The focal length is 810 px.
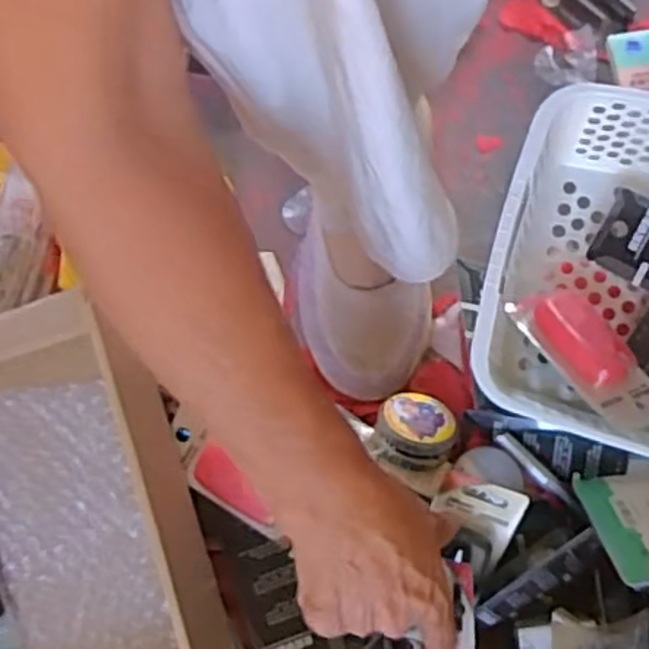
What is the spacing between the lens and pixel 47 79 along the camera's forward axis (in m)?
0.266

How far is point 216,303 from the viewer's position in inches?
12.78

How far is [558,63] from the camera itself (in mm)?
610

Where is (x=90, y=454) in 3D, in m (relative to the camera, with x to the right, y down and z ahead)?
(-0.152, 0.086, 0.556)

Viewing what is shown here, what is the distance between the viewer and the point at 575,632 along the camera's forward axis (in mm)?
459

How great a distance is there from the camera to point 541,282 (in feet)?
1.745

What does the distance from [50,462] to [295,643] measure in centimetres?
20.2

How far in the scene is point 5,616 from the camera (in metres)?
0.554

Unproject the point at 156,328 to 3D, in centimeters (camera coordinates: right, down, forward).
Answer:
(-6.3, 0.2, 32.3)

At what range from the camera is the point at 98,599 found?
550mm

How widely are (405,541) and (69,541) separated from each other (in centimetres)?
26.2

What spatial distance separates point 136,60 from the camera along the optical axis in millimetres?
285

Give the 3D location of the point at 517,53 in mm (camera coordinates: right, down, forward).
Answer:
(151, -208, 611)

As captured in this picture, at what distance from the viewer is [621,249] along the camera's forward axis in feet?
1.656

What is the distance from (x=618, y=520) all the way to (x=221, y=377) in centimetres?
28.2

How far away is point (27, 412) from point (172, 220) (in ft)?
1.009
